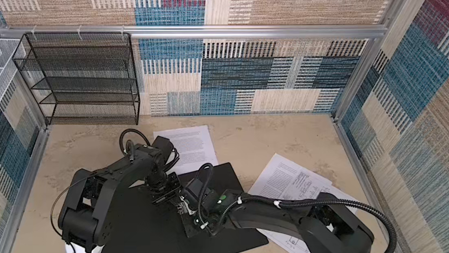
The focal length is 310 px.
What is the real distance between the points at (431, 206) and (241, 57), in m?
0.702
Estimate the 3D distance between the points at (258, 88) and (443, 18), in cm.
55.7
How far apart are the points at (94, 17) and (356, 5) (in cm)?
79.4
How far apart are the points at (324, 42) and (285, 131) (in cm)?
34.3
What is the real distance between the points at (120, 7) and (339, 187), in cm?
90.5
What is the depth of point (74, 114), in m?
1.243
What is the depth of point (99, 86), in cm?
115.1
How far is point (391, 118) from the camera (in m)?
0.967
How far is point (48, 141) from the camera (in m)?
1.180
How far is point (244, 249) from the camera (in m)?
0.901
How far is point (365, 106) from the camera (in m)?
1.101
